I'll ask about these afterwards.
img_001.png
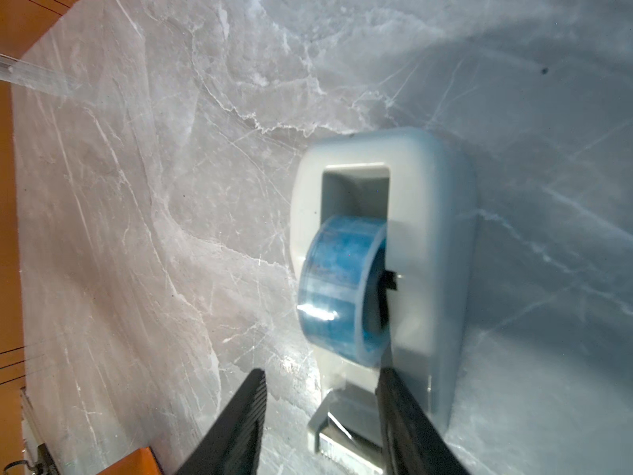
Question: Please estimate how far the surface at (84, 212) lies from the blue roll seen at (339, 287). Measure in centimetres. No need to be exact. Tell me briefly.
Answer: About 43 centimeters.

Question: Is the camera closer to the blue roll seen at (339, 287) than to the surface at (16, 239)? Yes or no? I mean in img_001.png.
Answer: yes

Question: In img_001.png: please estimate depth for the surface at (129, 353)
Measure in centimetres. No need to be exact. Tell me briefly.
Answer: Its depth is about 31 centimeters.

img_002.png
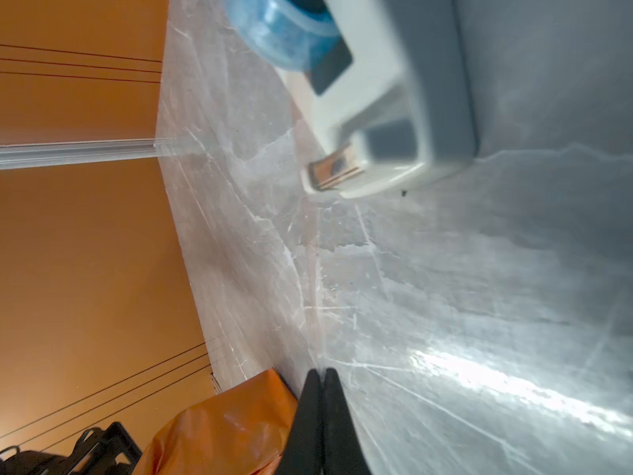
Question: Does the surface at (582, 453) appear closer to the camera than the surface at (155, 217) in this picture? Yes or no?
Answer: yes

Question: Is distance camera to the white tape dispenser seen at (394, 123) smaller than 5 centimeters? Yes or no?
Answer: no

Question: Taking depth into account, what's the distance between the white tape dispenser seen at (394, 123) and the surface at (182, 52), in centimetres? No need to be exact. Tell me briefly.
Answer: About 40 centimeters, straight-line.

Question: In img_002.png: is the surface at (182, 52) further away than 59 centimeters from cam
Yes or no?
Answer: no

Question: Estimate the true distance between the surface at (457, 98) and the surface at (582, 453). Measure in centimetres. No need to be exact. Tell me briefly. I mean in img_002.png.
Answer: I'd say 12 centimeters.

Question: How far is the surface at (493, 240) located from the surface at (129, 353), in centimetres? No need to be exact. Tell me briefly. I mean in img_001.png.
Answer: Close to 37 centimeters.

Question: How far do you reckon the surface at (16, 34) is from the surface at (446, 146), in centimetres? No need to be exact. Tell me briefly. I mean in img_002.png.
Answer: Estimated: 63 centimeters.

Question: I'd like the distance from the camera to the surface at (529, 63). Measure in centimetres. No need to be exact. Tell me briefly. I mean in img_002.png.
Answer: That's 8 centimeters.

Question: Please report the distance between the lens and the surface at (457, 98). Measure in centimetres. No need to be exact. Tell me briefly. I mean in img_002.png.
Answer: It's about 9 centimeters away.

